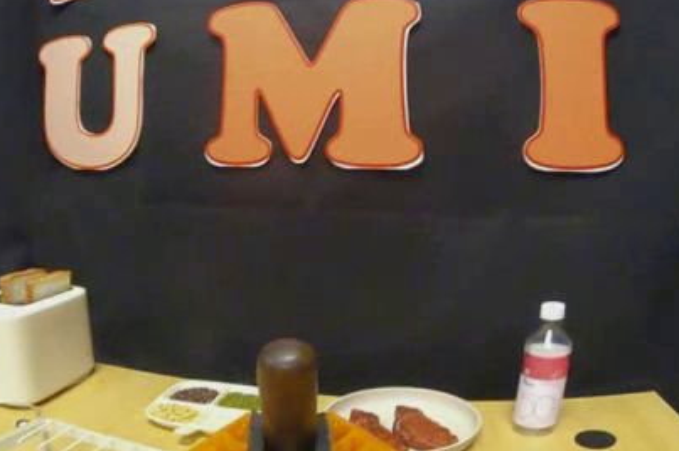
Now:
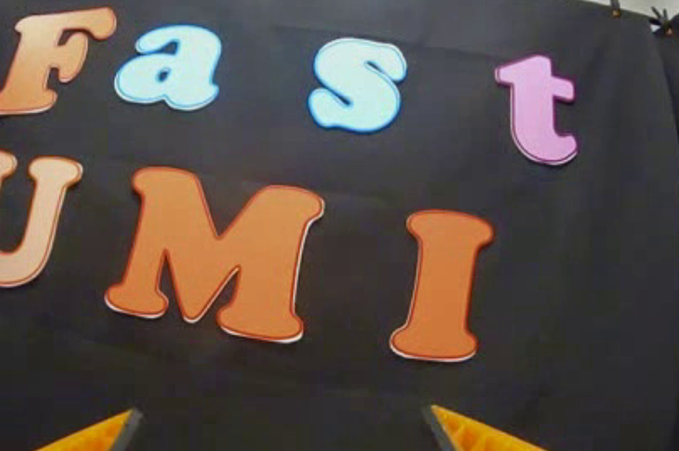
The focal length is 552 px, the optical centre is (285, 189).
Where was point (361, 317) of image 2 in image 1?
[485, 128]
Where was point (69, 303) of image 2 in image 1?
[172, 170]
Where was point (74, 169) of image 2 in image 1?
[148, 30]
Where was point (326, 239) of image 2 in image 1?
[429, 45]
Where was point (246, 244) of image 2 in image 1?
[342, 65]
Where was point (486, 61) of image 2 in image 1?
out of view
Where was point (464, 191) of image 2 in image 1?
out of view
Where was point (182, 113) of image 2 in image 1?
out of view
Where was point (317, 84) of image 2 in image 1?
out of view
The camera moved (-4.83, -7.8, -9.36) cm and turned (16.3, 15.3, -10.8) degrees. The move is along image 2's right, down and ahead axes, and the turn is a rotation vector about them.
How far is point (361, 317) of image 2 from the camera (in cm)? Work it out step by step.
Match in image 1: (485, 128)
Lens distortion: too large to triangulate
Depth by eye ~ 85.3 cm
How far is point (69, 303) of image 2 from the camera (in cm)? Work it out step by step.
Match in image 1: (172, 170)
Lens distortion: too large to triangulate
Depth by eye ~ 87.1 cm
